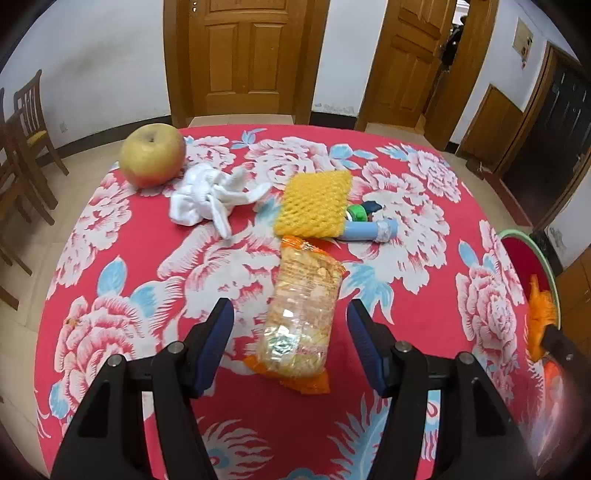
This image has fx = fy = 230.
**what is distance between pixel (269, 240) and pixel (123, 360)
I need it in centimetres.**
About 13.8 centimetres.

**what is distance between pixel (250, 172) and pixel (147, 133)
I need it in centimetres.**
About 12.1 centimetres.

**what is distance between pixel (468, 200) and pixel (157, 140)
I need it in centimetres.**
About 41.7 centimetres.

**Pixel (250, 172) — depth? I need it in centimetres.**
About 23.5 centimetres.

